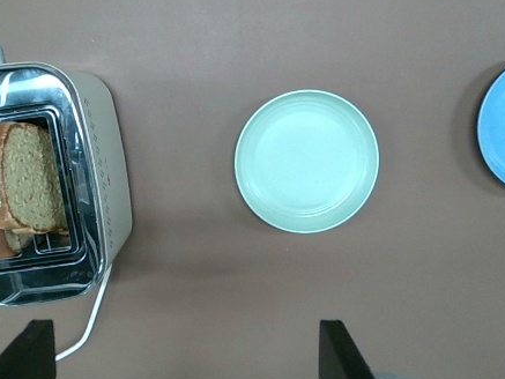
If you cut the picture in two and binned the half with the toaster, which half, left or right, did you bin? left
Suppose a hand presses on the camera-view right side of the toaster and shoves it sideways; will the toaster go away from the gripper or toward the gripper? away from the gripper
